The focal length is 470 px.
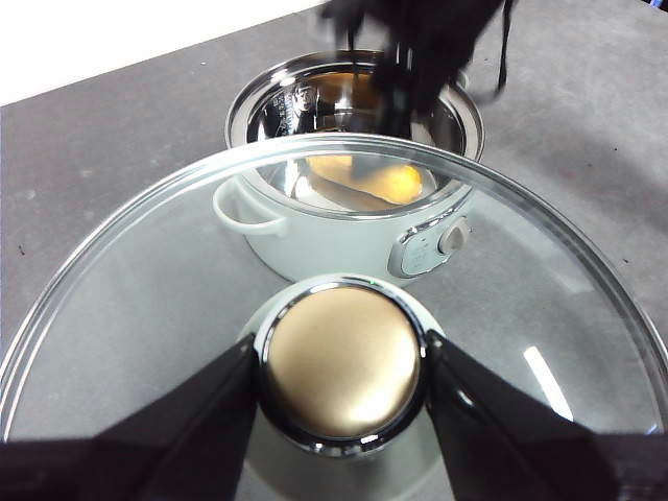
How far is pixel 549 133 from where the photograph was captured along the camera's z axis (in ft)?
2.104

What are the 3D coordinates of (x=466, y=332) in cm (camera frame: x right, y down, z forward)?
(12.3, 8.0, 46.9)

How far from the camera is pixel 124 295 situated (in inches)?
19.53

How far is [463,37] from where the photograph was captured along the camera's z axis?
361 mm

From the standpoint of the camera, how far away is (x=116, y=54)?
73.3 cm

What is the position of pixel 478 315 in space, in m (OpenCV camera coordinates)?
(0.138, 0.065, 0.479)

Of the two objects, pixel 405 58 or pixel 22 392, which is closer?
pixel 22 392

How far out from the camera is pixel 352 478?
0.381 ft

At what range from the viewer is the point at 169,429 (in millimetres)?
81

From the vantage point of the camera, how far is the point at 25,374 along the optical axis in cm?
15.2

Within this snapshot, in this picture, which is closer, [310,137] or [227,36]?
[310,137]

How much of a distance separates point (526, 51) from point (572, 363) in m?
0.532

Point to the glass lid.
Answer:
(158, 271)

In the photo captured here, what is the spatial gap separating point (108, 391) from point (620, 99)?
0.747 m

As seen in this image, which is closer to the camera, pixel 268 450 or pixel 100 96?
pixel 268 450

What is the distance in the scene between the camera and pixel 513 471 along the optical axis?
77mm

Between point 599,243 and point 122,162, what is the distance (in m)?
0.590

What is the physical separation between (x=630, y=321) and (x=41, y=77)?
80.8 cm
